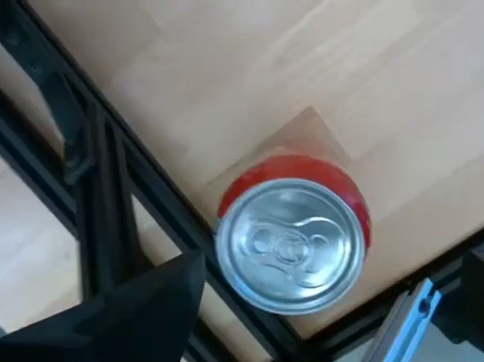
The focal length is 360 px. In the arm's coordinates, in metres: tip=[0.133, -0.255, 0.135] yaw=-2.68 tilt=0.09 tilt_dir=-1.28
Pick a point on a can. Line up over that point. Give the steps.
Can: pixel (294, 230)
Spot straight below the gripper: (322, 237)
Gap right in the picture ≈ -0.010 m
Gap up in the picture ≈ 0.003 m
Picture right, in the arm's axes = (cos(yaw), sin(yaw)) = (cos(-2.68), sin(-2.68)) = (-0.895, -0.445)
Picture up, in the arm's axes = (-sin(yaw), cos(yaw)) = (0.445, -0.895)
Move = gap right × picture right + gap up × picture up = -0.010 × (-0.895, -0.445) + 0.003 × (0.445, -0.895) = (0.010, 0.002) m
New position = tip + move = (0.133, -0.255) + (0.010, 0.002) = (0.143, -0.253) m
Distance to move = √(0.010² + 0.002²) = 0.010 m
Lined up to begin with (within 0.02 m)? 0.010 < 0.02, so yes
